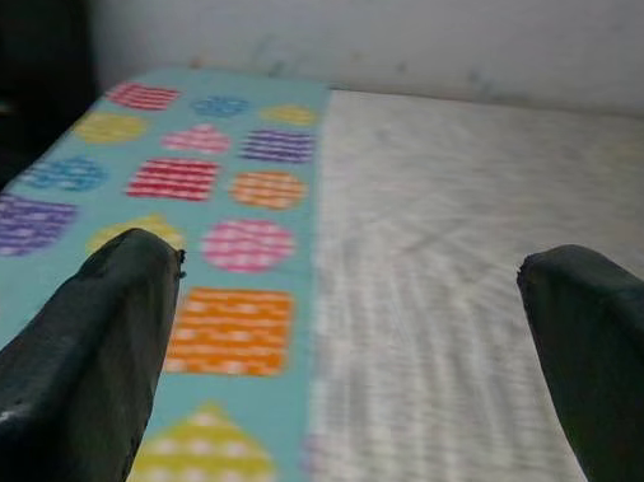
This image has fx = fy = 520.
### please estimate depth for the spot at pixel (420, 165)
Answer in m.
0.993 metres

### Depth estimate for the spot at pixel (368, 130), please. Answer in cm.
112.0 centimetres

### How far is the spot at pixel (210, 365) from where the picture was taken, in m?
0.544 metres

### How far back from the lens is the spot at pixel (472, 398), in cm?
53.6 centimetres

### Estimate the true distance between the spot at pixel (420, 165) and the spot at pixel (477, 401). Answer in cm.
55.3 centimetres

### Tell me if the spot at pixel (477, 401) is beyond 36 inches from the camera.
No

